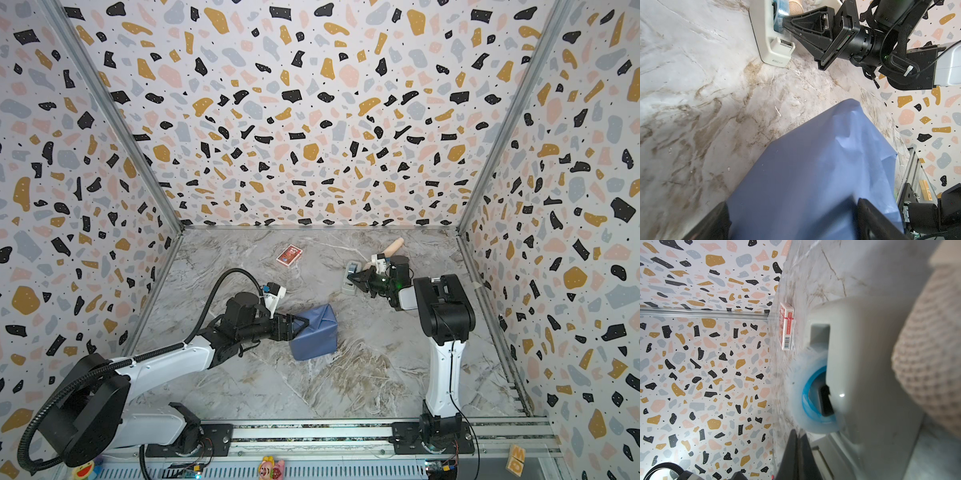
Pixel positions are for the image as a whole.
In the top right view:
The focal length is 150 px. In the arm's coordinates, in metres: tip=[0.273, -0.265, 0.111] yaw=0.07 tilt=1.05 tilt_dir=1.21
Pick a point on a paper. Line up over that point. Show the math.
Paper: pixel (814, 169)
Going straight down, the gripper lands at: (792, 211)
Offset right in the picture ≈ -0.001 m
Offset up in the picture ≈ 0.021 m
Picture right, in the arm's axes = (cos(yaw), sin(yaw)) = (cos(0.07), sin(0.07)) = (0.998, 0.070)
Picture up, in the arm's axes = (-sin(yaw), cos(yaw)) = (-0.070, 0.998)
Move = offset right × picture right + offset up × picture up = -0.001 × (0.998, 0.070) + 0.021 × (-0.070, 0.998) = (-0.002, 0.021) m
Goal = tip + move = (0.273, -0.265) + (-0.002, 0.021) = (0.271, -0.244) m
Length of the move = √((-0.002)² + 0.021²) = 0.021 m
Lined up to begin with (within 0.02 m)? 0.021 ≥ 0.02, so no
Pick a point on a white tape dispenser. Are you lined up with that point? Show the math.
White tape dispenser: pixel (767, 41)
Going straight down, the gripper lands at: (792, 211)
Offset right in the picture ≈ 0.003 m
Offset up in the picture ≈ 0.226 m
Picture right, in the arm's axes = (cos(yaw), sin(yaw)) = (cos(0.07), sin(0.07)) = (0.998, 0.070)
Picture up, in the arm's axes = (-sin(yaw), cos(yaw)) = (-0.070, 0.998)
Move = offset right × picture right + offset up × picture up = 0.003 × (0.998, 0.070) + 0.226 × (-0.070, 0.998) = (-0.013, 0.226) m
Goal = tip + move = (0.273, -0.265) + (-0.013, 0.226) = (0.260, -0.039) m
Length of the move = √((-0.013)² + 0.226²) = 0.226 m
Lined up (within 0.02 m)? 0.226 ≥ 0.02, so no
